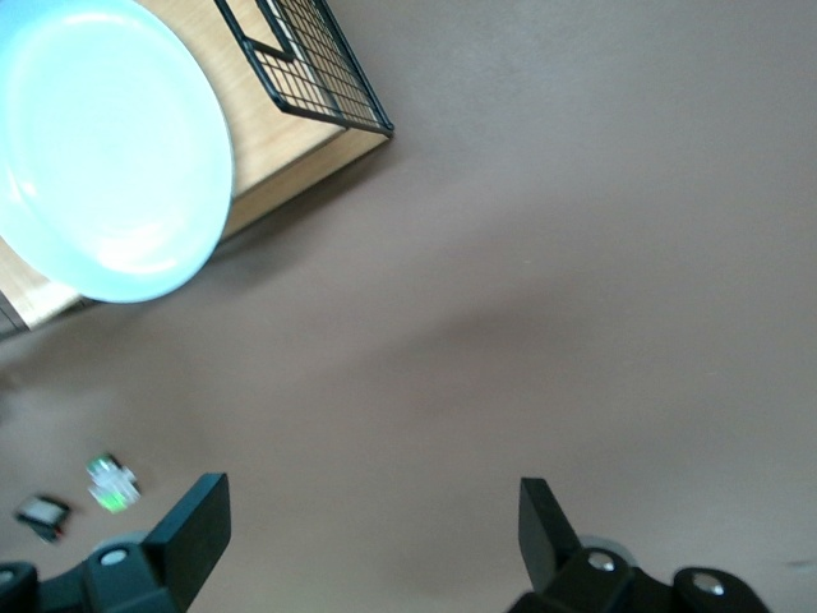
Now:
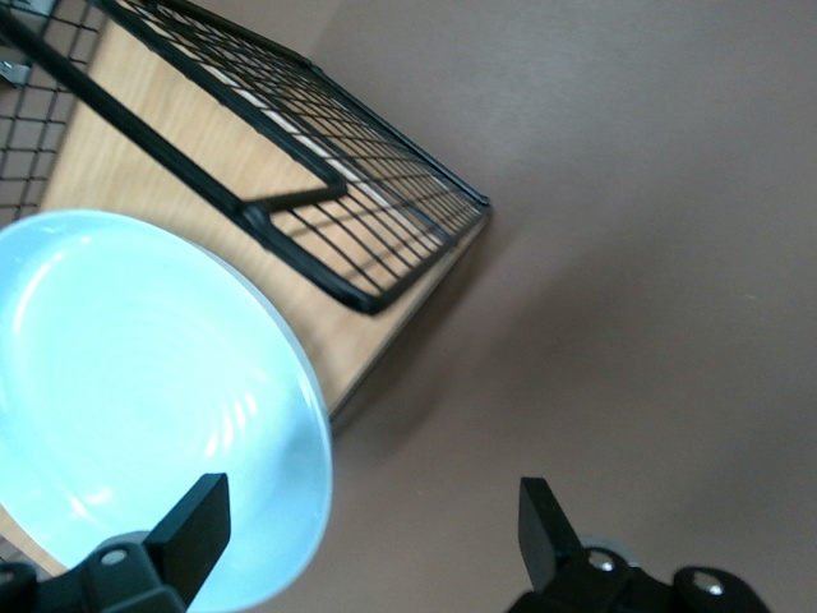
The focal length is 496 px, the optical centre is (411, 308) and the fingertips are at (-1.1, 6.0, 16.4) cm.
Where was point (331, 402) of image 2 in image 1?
[236, 190]
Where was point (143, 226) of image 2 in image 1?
[153, 20]
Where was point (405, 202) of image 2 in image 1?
[326, 89]
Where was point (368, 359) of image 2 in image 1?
[269, 172]
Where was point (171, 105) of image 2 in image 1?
out of view
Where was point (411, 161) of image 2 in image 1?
[349, 74]
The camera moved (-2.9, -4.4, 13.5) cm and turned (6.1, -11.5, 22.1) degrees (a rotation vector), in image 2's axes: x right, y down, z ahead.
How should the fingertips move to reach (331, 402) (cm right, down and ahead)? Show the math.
Same point in image 1: (236, 190)
Lens distortion: small
Corrected for the turn = (236, 190) rotated by (-6.1, 11.5, -22.1) degrees = (322, 299)
Disparity in y = 299 - 402 = -103 px
Pixels from centre = 299 - 308 = -9 px
Depth = (focal length * move down - pixels from centre * move ahead) / disparity = (496 * (-4.4) - (-9) * 13.5) / (-103) = (-2182.4 - (-121.5)) / (-103) = -2060.9 / (-103) = 20.0 cm
Right of the camera = (x - centre x) * depth / focal length = (331 - 411) * 20.0 / 496 = -3.2 cm
Down from the camera = (y - centre y) * depth / focal length = (402 - 308) * 20.0 / 496 = 3.8 cm
From the fingertips = (right, down, depth) - fingertips = (-3.2, 3.8, 20.0) - (-1.1, 6.0, 16.4) = (-2.1, -2.2, 3.6) cm
Between the fingers? no
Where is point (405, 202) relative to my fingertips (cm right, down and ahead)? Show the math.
Same point in image 1: (326, 89)
Lens distortion: too large to triangulate
Depth ≈ 18.1 cm
Right of the camera = (x - centre x) * depth / focal length = (405 - 411) * 18.1 / 496 = -0.2 cm
Down from the camera = (y - centre y) * depth / focal length = (202 - 308) * 18.1 / 496 = -3.9 cm
From the fingertips = (right, down, depth) - fingertips = (-0.2, -3.9, 18.1) - (-1.1, 6.0, 16.4) = (0.9, -9.9, 1.7) cm
Between the fingers? no
